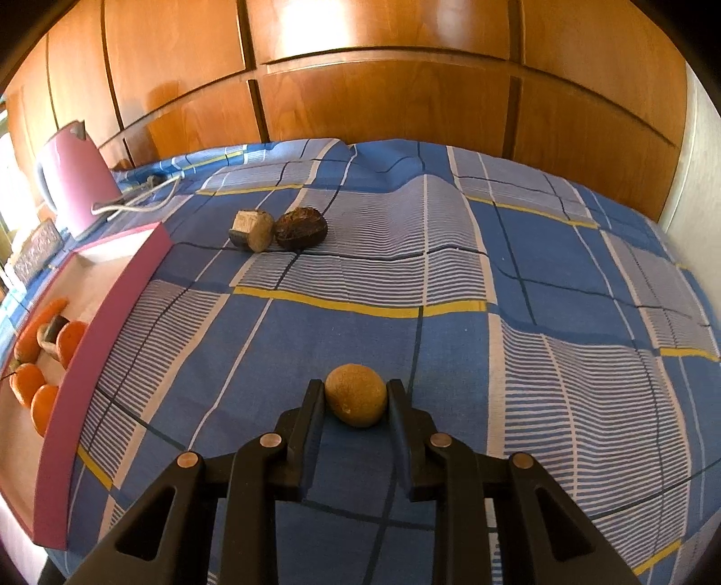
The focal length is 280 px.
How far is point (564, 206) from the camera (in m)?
0.23
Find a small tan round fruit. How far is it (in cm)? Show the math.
Pixel: (356, 394)
Endpoints: (325, 395), (386, 395)
Apparent size = 386 − 325 = 61 px
True size ≈ 2.5 cm
Distance from the camera = focal length × true size ÷ apparent size = 280 × 2.5 ÷ 61 = 11.5 cm
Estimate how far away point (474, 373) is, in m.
0.12
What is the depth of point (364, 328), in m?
0.15
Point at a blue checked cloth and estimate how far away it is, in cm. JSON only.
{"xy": [536, 315], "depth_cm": 14.6}
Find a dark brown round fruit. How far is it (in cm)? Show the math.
Pixel: (301, 228)
Endpoints: (275, 234), (326, 222)
Apparent size = √((326 − 275)² + (234 − 222)²) = 52 px
True size ≈ 3.9 cm
Distance from the camera = focal length × true size ÷ apparent size = 280 × 3.9 ÷ 52 = 21.0 cm
